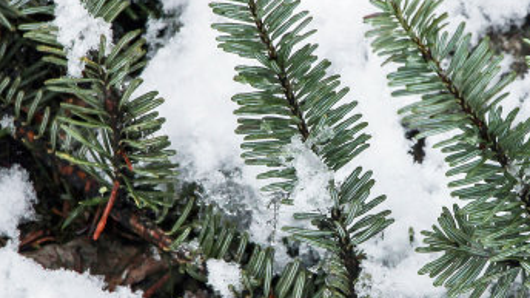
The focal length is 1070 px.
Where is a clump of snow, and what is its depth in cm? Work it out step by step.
Position in the image: (310, 179)
Endpoints: (298, 138), (321, 213)
Apparent span = sqrt((321 - 298)**2 + (213 - 138)**2) = 78 px
True span ~ 3.2 cm
Depth = focal length * true span / apparent span = 1070 * 3.2 / 78 = 43.9 cm
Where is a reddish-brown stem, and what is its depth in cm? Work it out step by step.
Position in the image: (107, 210)
Endpoints: (94, 240), (119, 181)
Apparent span = sqrt((119 - 94)**2 + (240 - 181)**2) = 64 px
True span ~ 2.7 cm
Depth = focal length * true span / apparent span = 1070 * 2.7 / 64 = 45.1 cm
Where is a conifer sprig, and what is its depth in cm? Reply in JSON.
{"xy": [293, 111], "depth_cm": 42.5}
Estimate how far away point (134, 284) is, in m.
0.486
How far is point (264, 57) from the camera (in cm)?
41.9
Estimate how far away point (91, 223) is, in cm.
48.5
